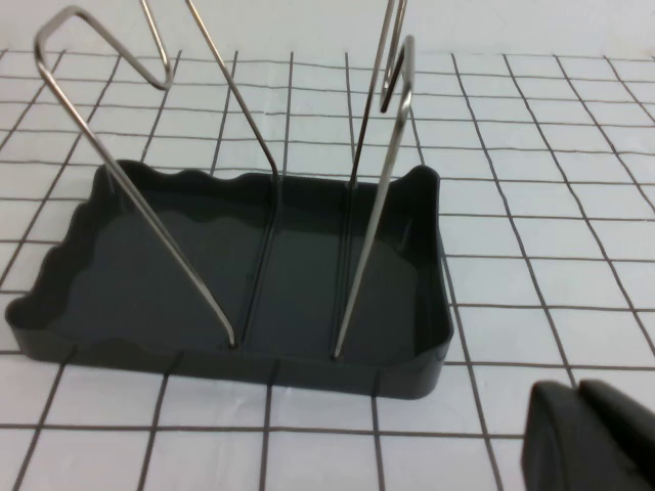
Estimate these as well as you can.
Checking: how far is the surface at [322, 55] from my camera right now?
Answer: 54.7 cm
Checking: how far is the rack at [247, 266] from my camera right now?
Answer: 35.5 cm
Checking: how far is the surface at [333, 416] from my camera right now?
Answer: 28.7 cm
